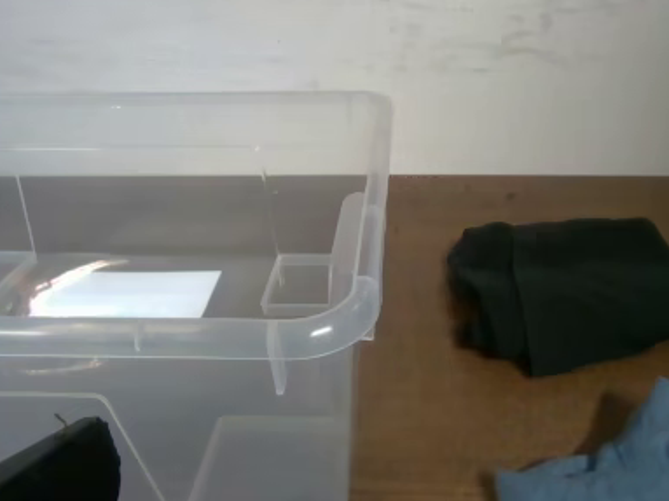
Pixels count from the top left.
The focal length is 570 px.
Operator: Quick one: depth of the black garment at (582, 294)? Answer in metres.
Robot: 0.342
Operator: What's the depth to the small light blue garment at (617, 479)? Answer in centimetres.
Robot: 24.2
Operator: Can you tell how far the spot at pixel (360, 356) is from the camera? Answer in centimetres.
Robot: 36.8
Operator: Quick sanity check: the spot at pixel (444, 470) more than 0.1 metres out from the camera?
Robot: Yes
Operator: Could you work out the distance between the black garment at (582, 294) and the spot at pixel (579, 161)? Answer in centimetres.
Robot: 29.4
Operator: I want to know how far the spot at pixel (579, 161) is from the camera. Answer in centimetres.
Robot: 58.6
